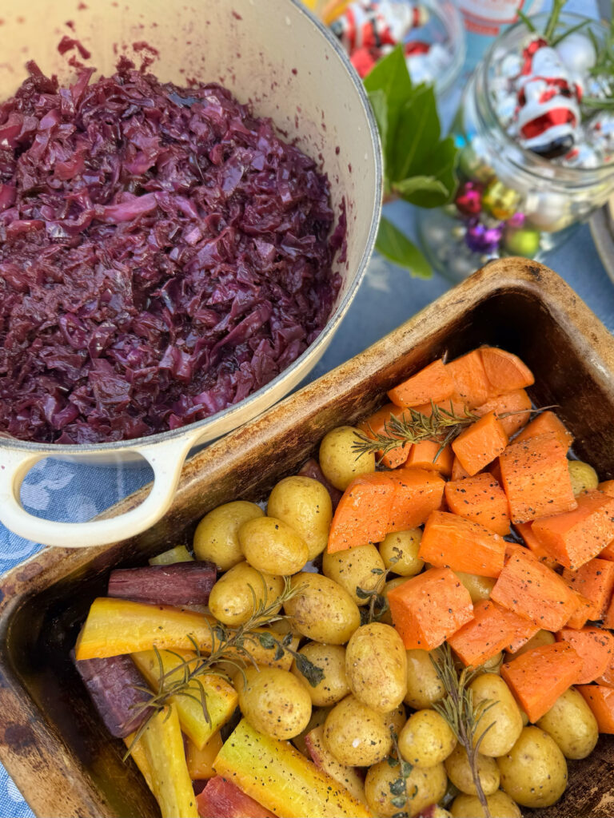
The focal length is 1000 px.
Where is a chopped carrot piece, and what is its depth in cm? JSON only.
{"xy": [534, 591], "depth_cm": 51.2}
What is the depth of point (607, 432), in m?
0.55
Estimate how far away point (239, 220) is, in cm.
54.1
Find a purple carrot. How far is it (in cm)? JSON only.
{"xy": [165, 583], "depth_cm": 51.0}
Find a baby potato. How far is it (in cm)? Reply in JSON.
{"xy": [376, 667], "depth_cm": 48.0}
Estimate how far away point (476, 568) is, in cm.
52.2
